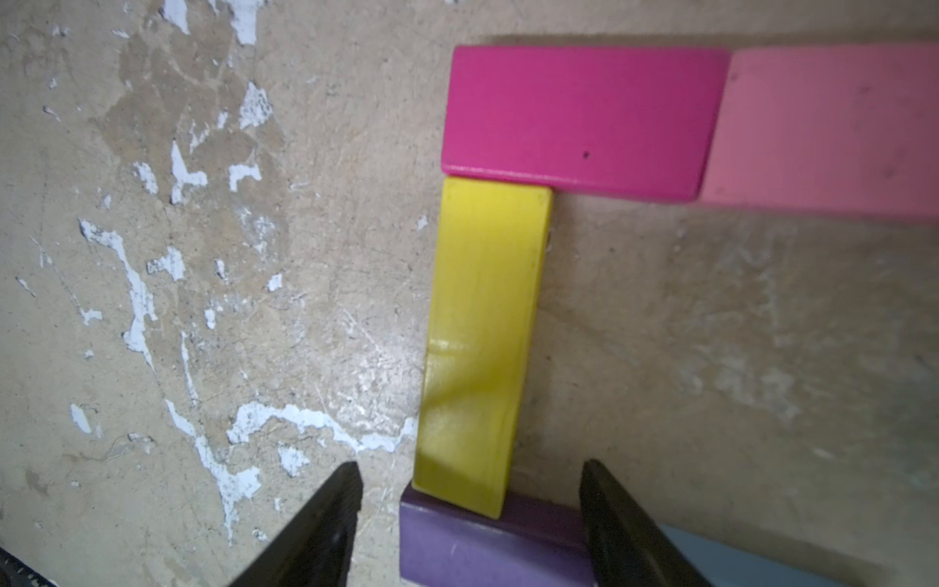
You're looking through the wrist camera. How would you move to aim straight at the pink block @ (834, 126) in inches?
right: 2.8 inches / up: 3.4 inches
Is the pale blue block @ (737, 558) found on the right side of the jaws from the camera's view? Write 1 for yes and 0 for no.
1
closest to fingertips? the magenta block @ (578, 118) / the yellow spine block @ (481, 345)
the yellow spine block
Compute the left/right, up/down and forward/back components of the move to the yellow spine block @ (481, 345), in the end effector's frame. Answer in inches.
right: 0.1 inches / up: 1.4 inches / forward: 0.5 inches
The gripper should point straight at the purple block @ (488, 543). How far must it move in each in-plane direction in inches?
right: 0.2 inches / down: 0.7 inches
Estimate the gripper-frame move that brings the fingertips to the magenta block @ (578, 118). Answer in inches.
right: 1.0 inches / up: 3.4 inches / forward: 0.9 inches
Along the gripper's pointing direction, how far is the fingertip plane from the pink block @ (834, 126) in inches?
0.3 inches
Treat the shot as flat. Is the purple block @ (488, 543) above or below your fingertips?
below
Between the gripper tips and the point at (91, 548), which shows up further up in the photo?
the gripper tips
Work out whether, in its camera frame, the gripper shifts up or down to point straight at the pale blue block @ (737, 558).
down
